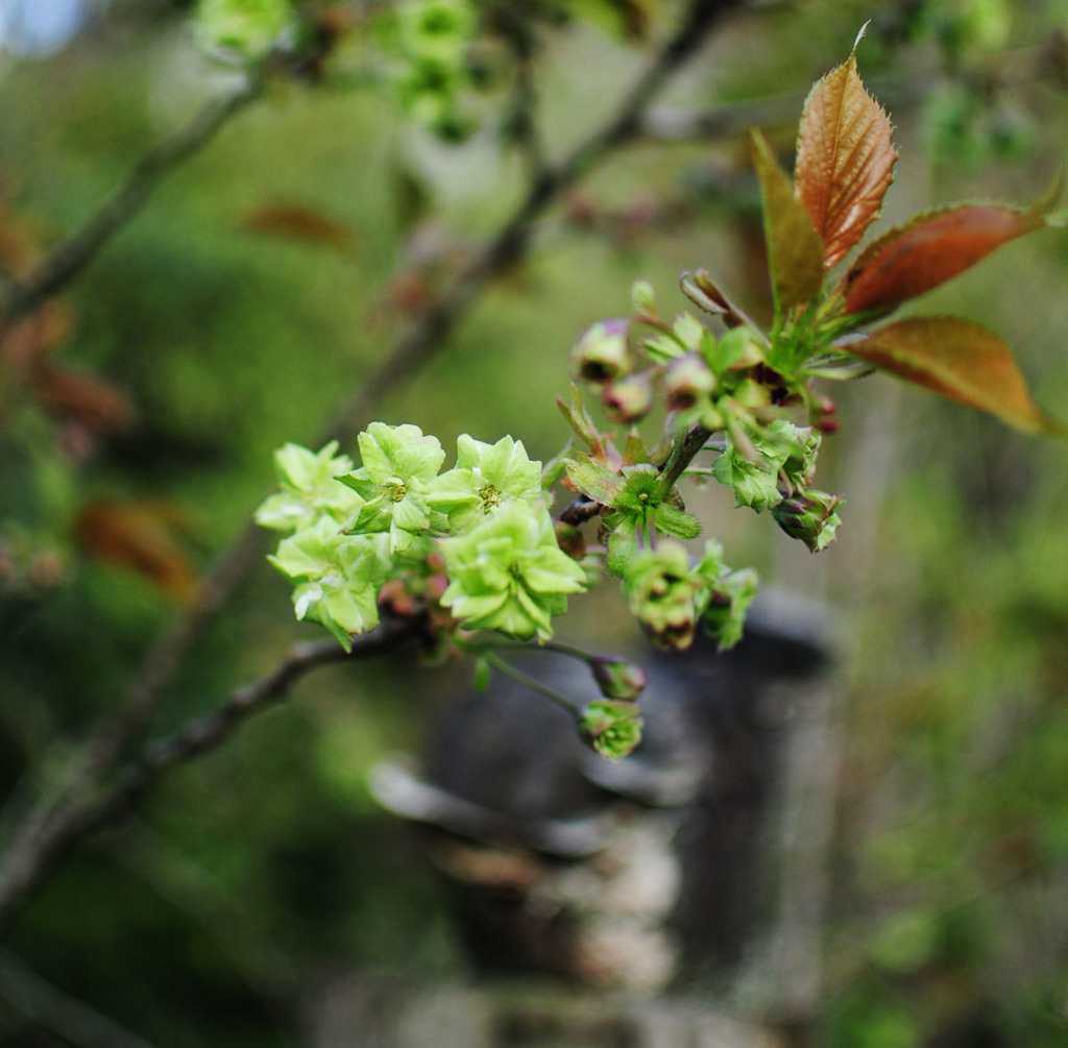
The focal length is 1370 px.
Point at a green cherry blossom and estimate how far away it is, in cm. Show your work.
Position in the image: (509, 573)
Opposite edges: (448, 576), (582, 570)
Span in pixels = sqrt((582 - 448)^2 + (576 - 570)^2) = 134 px
Actual span: about 3.7 cm
Depth = focal length * actual span / span in pixels = 1370 * 3.7 / 134 = 37.8 cm
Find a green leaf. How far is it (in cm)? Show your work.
Position in the image: (787, 232)
Opposite edges: (759, 131), (802, 302)
Span in pixels = sqrt((802 - 759)^2 + (302 - 131)^2) = 176 px
Actual span: about 4.6 cm
Depth = focal length * actual span / span in pixels = 1370 * 4.6 / 176 = 35.8 cm
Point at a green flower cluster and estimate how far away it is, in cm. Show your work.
Position in the image: (418, 531)
Opposite edges: (259, 509), (582, 569)
Span in pixels = sqrt((582 - 259)^2 + (569 - 509)^2) = 329 px
Actual span: about 9.6 cm
Depth = focal length * actual span / span in pixels = 1370 * 9.6 / 329 = 40.0 cm
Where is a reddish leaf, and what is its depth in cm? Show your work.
Position in the image: (957, 367)
Opposite edges: (874, 332), (1064, 430)
Span in pixels = sqrt((1064 - 874)^2 + (430 - 332)^2) = 214 px
Actual span: about 5.5 cm
Depth = focal length * actual span / span in pixels = 1370 * 5.5 / 214 = 35.2 cm
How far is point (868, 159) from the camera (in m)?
0.39
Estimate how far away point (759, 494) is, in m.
0.39
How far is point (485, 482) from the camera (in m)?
0.40
